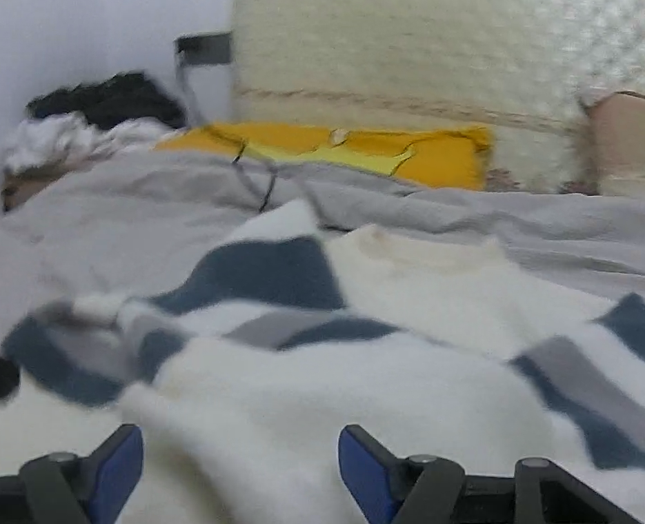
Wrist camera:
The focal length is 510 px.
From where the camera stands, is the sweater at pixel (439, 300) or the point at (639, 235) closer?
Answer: The sweater at pixel (439, 300) is closer to the camera.
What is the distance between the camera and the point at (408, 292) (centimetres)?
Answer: Around 45.3 centimetres.
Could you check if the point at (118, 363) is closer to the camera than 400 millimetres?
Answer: Yes.
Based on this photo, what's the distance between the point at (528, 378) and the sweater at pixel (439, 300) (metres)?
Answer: Just about 0.152 metres.
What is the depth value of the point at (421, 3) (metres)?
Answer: The point at (421, 3) sits about 0.973 metres away.
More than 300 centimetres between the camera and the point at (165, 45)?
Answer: No.
